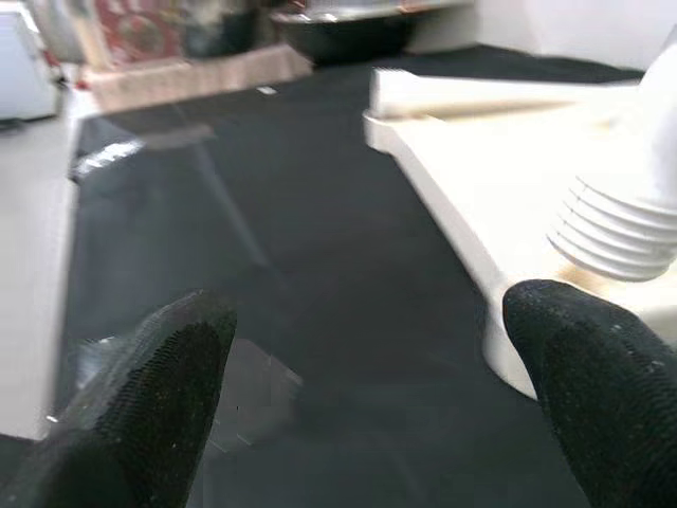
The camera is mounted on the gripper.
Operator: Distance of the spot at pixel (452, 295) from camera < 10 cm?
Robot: No
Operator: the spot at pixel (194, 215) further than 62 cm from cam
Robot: No
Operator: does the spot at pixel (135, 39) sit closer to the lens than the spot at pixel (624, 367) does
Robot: No
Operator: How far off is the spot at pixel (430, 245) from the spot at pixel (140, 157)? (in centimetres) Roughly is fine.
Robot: About 38 cm
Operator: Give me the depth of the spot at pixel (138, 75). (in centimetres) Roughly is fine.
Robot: About 106 cm
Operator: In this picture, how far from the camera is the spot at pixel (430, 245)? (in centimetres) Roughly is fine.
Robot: About 32 cm
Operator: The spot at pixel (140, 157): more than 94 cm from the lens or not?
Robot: No
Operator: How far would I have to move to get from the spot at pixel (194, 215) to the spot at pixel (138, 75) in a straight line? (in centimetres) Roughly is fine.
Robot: About 87 cm
